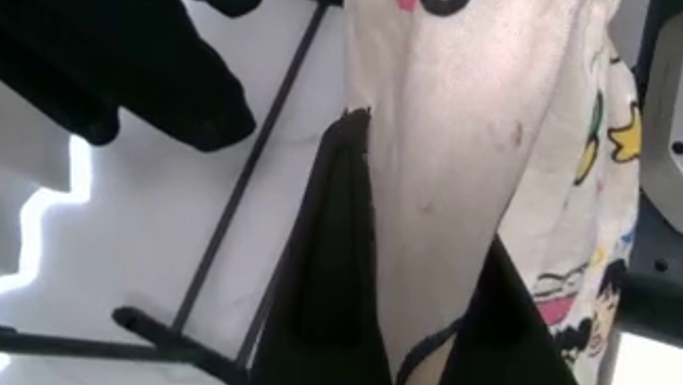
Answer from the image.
**Question:** The spot at pixel (x=101, y=213) and the spot at pixel (x=177, y=350): which is further from the camera?
1) the spot at pixel (x=177, y=350)
2) the spot at pixel (x=101, y=213)
**Answer:** 2

**Question:** In terms of distance from the camera, does the spot at pixel (x=89, y=373) exceed the spot at pixel (x=654, y=261)?
1) Yes
2) No
**Answer:** 1

**Question:** Depth to the spot at pixel (x=665, y=316), please.
1) 70.3 centimetres
2) 141.1 centimetres
3) 35.0 centimetres
4) 17.5 centimetres
**Answer:** 3

**Question:** I'm trying to tell which is farther from the camera, the spot at pixel (x=658, y=337) or the spot at pixel (x=26, y=226).
1) the spot at pixel (x=26, y=226)
2) the spot at pixel (x=658, y=337)
**Answer:** 1

**Question:** Give the 3D distance separating the spot at pixel (x=89, y=373) and the spot at pixel (x=654, y=261).
1) 106.8 centimetres
2) 353.4 centimetres
3) 159.2 centimetres
4) 237.2 centimetres
**Answer:** 1

**Question:** How far apart, point to point, are the spot at pixel (x=665, y=316) and the spot at pixel (x=26, y=226)?
1) 122.2 centimetres
2) 81.4 centimetres
3) 54.2 centimetres
**Answer:** 1

**Question:** Could you tell me how far apart the spot at pixel (x=177, y=350) and the spot at pixel (x=658, y=337) really are?
1) 62.5 centimetres
2) 44.2 centimetres
3) 88.3 centimetres
4) 124.6 centimetres
**Answer:** 3

